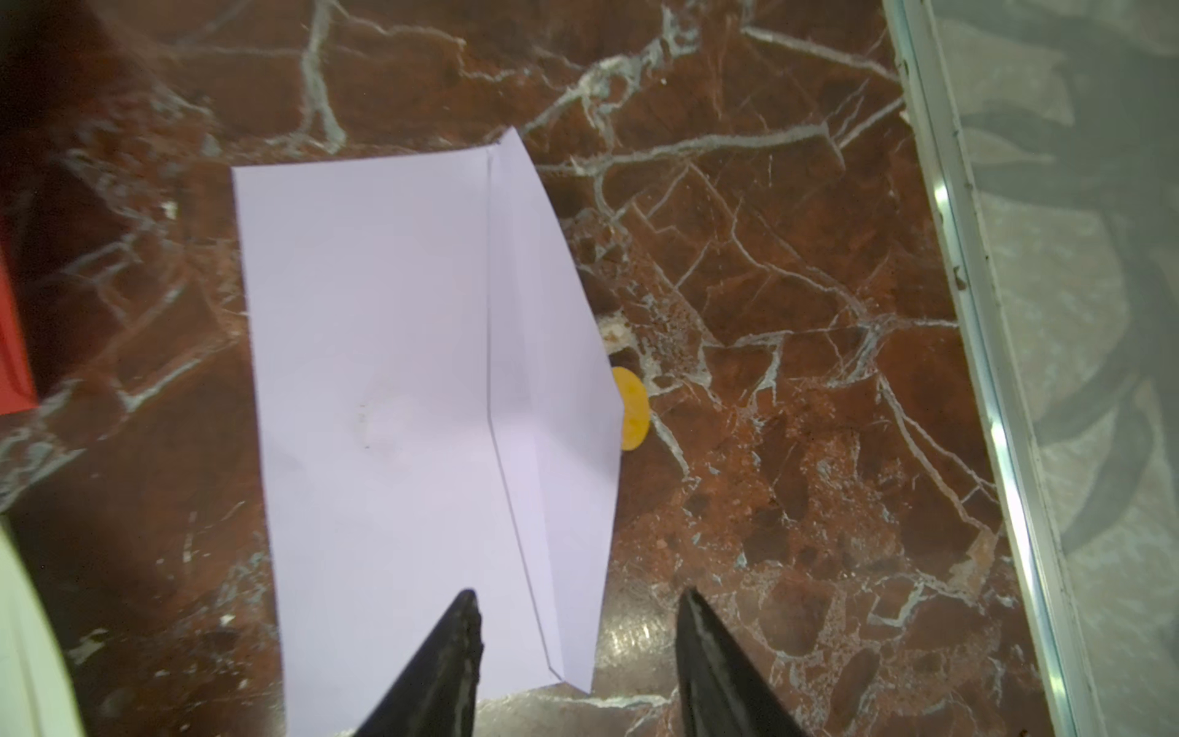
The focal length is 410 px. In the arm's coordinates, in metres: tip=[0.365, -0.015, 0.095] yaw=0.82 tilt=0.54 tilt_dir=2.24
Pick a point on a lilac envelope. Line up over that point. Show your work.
Lilac envelope: pixel (370, 384)
Where the gripper would land: (560, 508)
Error right in the image ≈ -0.082 m
Error up in the image ≈ 0.050 m
Image right, in the arm's axes = (cos(yaw), sin(yaw)) = (cos(0.82), sin(0.82)) = (0.682, 0.731)
Image up, in the arm's axes = (-sin(yaw), cos(yaw)) = (-0.731, 0.682)
Move = error right × image right + error up × image up = -0.082 × (0.682, 0.731) + 0.050 × (-0.731, 0.682) = (-0.092, -0.026) m
Goal = tip + move = (0.365, -0.015) + (-0.092, -0.026) = (0.273, -0.041) m
Length of the move = √((-0.092)² + (-0.026)²) = 0.096 m
Lined up before the move (within 0.02 m)? 0.096 ≥ 0.02, so no
